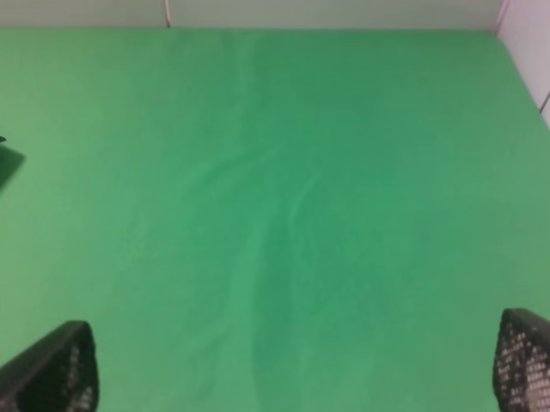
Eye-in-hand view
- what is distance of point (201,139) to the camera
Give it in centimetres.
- About 52.9 cm
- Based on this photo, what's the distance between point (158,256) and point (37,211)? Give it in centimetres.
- About 11.8 cm
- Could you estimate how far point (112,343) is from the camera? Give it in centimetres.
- About 38.7 cm
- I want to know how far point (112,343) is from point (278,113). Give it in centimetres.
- About 29.2 cm
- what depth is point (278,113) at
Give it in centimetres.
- About 56.0 cm
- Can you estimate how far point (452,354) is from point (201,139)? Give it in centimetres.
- About 30.5 cm
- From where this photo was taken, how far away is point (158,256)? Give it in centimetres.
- About 43.8 cm
